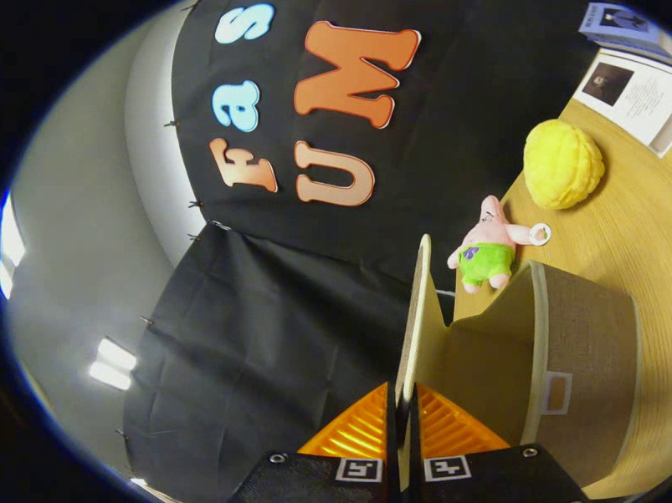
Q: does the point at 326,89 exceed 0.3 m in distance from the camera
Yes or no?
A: yes
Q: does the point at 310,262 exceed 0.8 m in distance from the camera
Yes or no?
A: yes
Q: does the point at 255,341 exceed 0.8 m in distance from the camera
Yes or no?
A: yes
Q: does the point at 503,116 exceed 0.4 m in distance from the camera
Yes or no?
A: yes
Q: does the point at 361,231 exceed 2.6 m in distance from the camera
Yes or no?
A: no
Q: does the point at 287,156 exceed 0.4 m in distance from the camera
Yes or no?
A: yes
